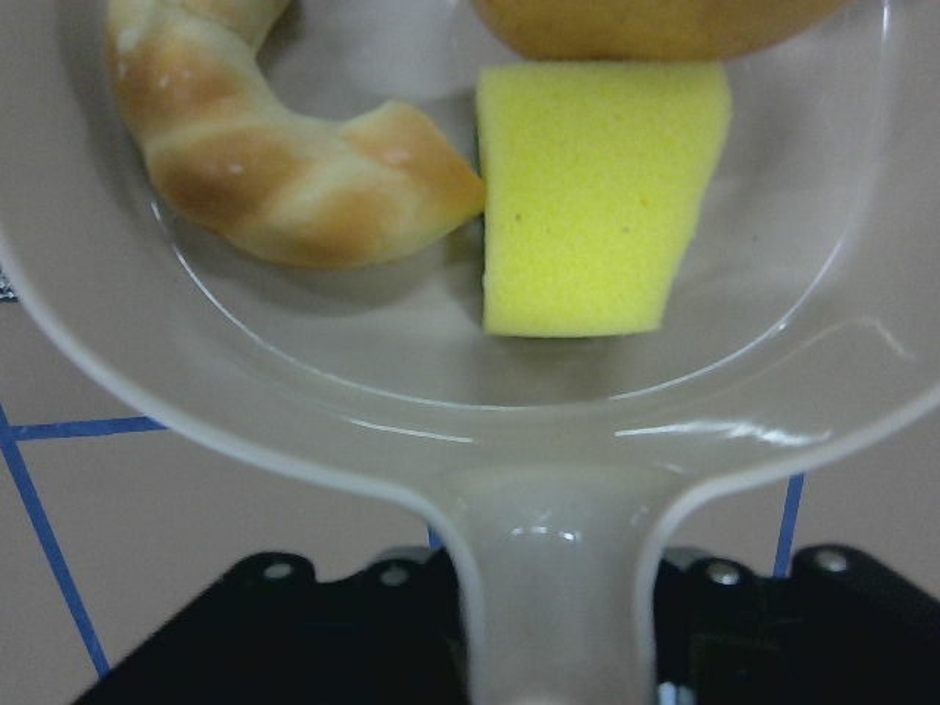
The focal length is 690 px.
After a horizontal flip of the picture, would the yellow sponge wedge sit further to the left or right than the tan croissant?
left

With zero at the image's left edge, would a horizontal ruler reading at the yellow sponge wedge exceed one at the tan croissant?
yes

